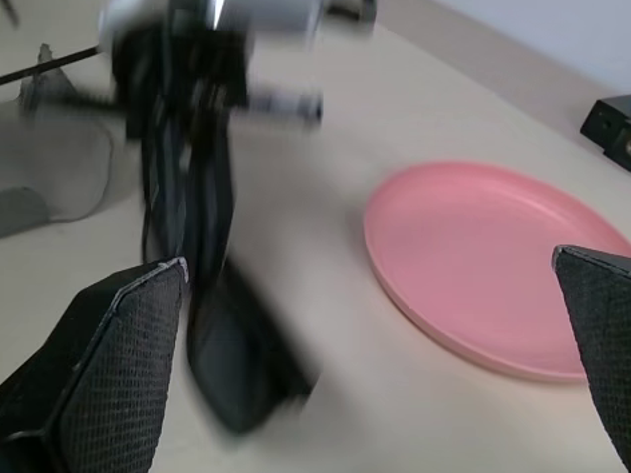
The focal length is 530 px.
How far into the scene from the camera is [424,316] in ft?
0.944

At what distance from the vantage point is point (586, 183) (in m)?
0.466

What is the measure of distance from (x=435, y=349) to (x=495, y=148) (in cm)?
26.3

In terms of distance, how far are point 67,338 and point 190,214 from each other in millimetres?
127

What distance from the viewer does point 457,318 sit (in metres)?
0.300

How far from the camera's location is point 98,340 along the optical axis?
67mm

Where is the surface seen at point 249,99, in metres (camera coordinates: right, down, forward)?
(-0.025, -0.053, 0.204)

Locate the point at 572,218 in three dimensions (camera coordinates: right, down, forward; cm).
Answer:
(19.5, -1.4, 39.7)

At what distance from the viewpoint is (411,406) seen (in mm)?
257

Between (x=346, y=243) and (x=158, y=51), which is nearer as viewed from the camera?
(x=158, y=51)

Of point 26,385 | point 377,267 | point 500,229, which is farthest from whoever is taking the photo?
point 500,229

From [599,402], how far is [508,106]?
53.5 centimetres

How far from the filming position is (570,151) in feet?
1.676

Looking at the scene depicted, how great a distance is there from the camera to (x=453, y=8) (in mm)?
800

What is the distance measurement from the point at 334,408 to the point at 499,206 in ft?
0.749

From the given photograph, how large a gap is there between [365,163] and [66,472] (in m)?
0.378

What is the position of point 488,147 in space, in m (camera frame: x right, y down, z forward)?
(0.159, -0.082, 0.483)

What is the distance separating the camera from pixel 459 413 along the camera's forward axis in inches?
10.17

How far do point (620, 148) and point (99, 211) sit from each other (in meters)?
0.468

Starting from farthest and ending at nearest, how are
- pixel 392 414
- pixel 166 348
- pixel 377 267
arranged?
pixel 377 267 → pixel 392 414 → pixel 166 348

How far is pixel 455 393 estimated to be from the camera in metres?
0.267

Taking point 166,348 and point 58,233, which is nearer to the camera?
point 166,348

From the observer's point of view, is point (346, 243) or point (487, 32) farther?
point (487, 32)
